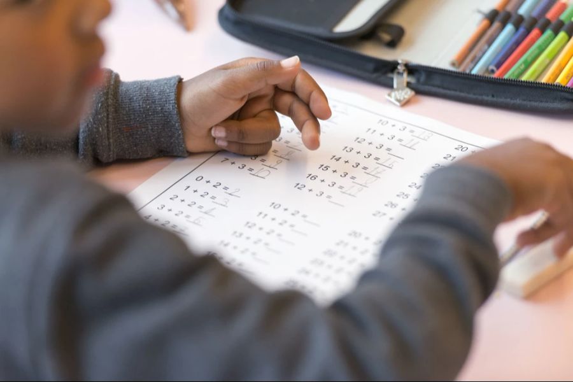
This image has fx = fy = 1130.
1. Estimate the distance between the camera and the worksheet. [mm] A rough figure will do. Number only.
790
2. I'm checking: the colored marker located at column 486, row 41 further than 400 millimetres from the camera? Reply YES or NO.
YES
3. The green marker located at column 535, row 51 is how far from the camera? [mm] A rough figure will do. Number only.
894
4. Tell me how far it is between the worksheet located at column 307, row 195 and the spot at column 395, row 172. [mm] A rough figure will do. Number only.
66
5. I want to know how far the colored marker located at column 486, row 41 is from the green marker located at column 535, row 51. [mm] A rough figure will do. Number only.
42
6. Distance of the orange marker located at column 474, row 38 from camera < 400 millimetres? Reply YES or NO.
NO
